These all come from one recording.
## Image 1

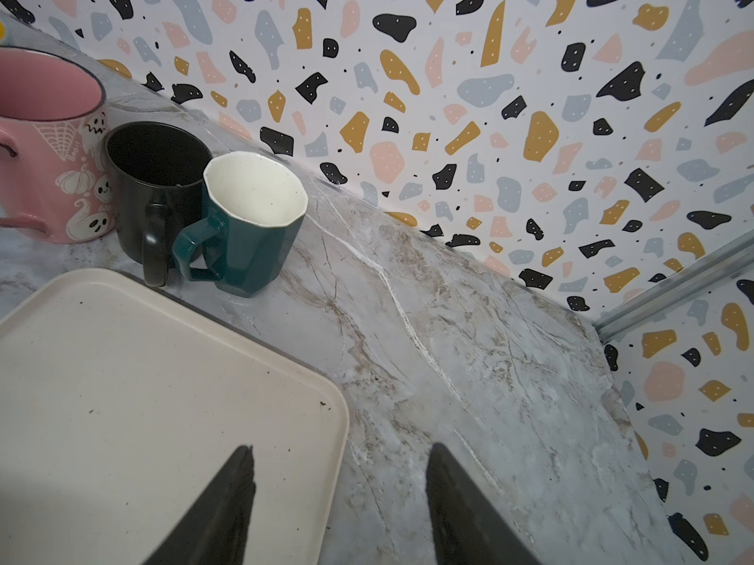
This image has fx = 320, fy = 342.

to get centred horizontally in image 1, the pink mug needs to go right.
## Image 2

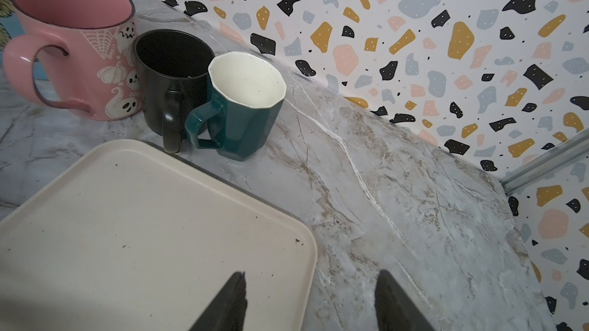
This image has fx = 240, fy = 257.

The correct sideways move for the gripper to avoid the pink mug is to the right.
